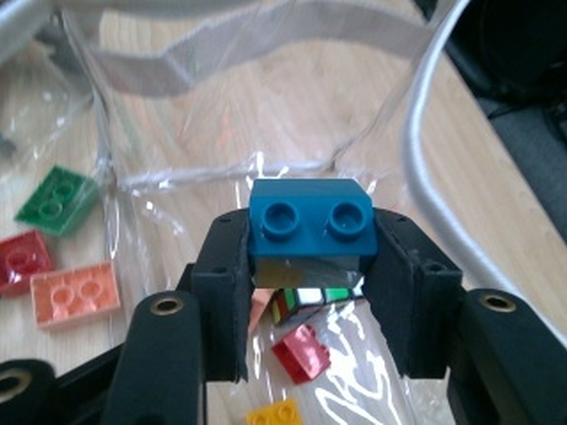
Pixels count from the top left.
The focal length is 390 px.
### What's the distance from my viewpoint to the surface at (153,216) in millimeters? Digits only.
292

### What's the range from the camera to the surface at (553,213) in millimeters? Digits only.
1347

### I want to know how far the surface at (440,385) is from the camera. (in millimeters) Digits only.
290

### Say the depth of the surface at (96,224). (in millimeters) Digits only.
279

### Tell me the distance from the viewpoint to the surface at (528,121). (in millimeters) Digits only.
1549

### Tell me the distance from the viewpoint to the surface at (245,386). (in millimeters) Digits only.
255

